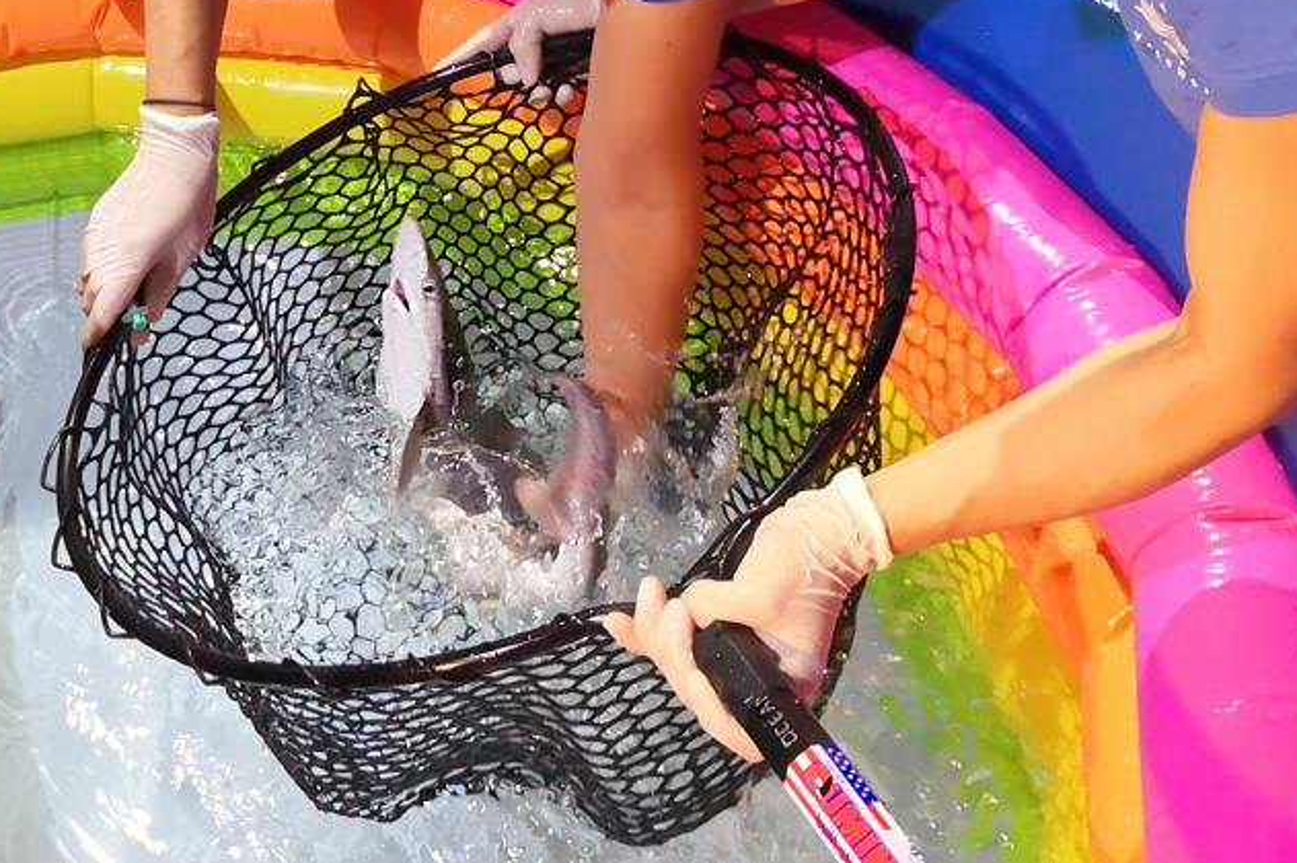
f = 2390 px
<question>distance from the white latex glove at column 767, row 598 to the black rubber handle grip at column 757, row 693?</question>
<answer>The distance is about 0.05 m.</answer>
<question>Tell me the width of the black rubber handle grip at column 757, row 693 in the real world.</question>
<answer>That'd be about 0.03 m.</answer>
<question>Checking: how far is the black rubber handle grip at column 757, row 693 from my camera right now?</question>
<answer>1.21 m.</answer>
<question>please estimate depth for the white latex glove at column 767, row 598</question>
<answer>Approximately 1.24 m.</answer>
